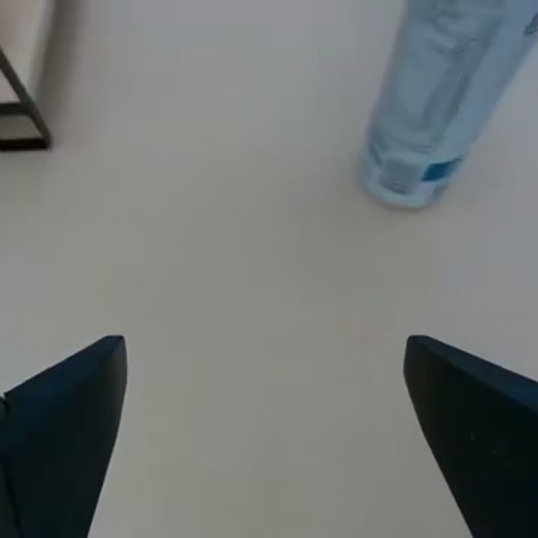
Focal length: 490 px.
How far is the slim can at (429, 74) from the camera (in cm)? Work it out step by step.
True size: about 5.1 cm
Edge pixels: (394, 52), (492, 114)
Size in the image = sqrt((492 - 394)^2 + (114 - 52)^2) = 116 px
Distance = focal length * true size / size in the image = 490 * 5.1 / 116 = 21.5 cm
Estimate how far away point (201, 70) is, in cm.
35.4
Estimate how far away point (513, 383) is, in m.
0.080
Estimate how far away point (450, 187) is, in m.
0.303
